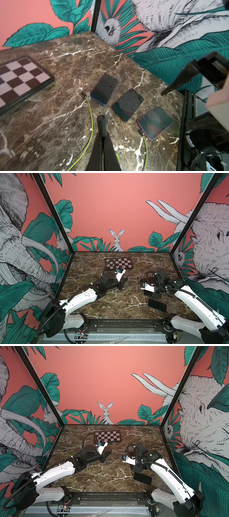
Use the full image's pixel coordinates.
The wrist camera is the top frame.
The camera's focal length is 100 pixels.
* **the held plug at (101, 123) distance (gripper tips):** 0.024 m
